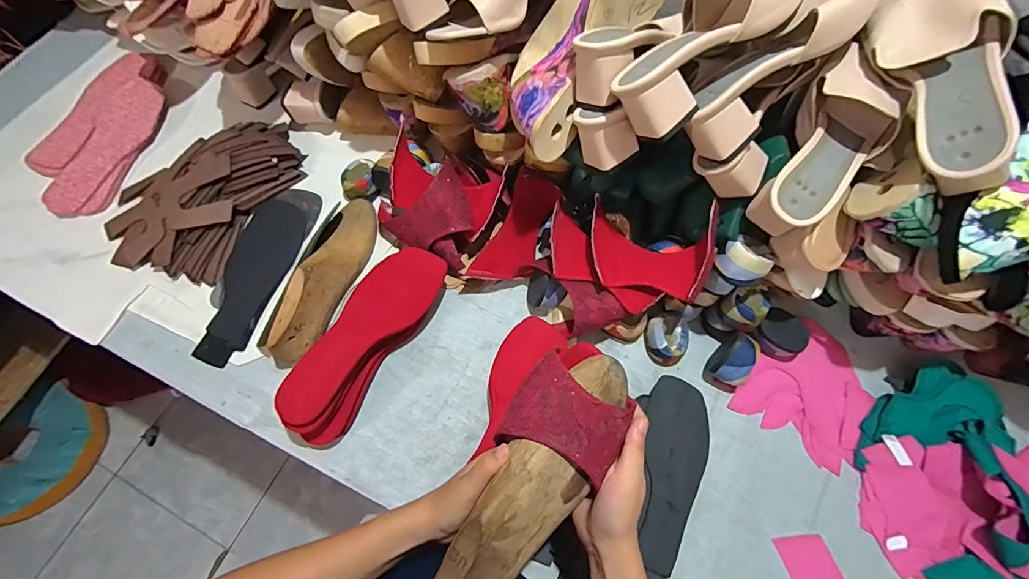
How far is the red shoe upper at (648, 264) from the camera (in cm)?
50.6
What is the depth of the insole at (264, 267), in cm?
60.7
